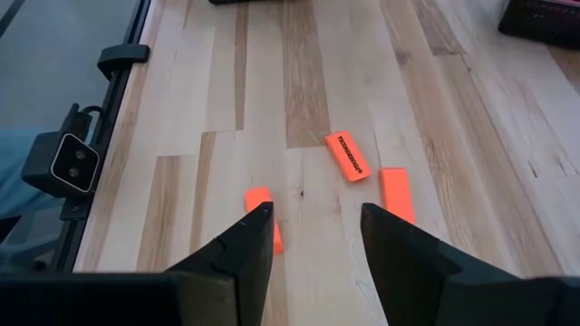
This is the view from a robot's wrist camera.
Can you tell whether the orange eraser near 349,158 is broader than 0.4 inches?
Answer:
Yep
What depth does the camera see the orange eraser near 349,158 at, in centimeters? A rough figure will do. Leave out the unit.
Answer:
27
